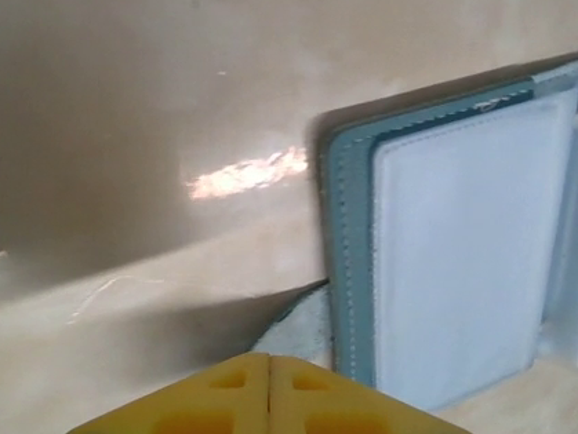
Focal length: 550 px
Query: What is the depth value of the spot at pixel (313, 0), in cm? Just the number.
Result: 10.2
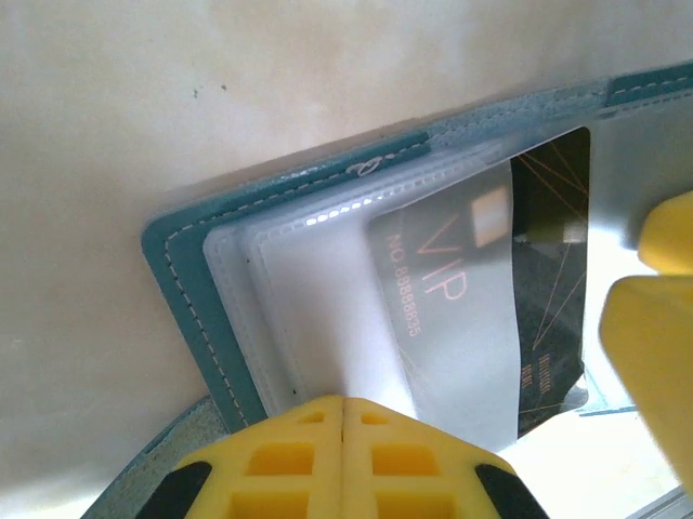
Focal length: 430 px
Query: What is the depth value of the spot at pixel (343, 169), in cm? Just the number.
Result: 8.1
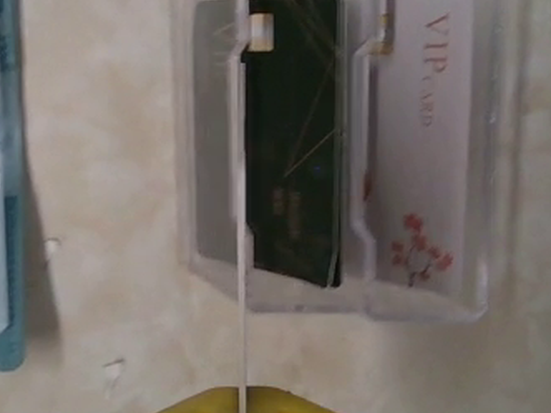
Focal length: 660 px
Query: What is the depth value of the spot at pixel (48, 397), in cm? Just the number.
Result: 23.8
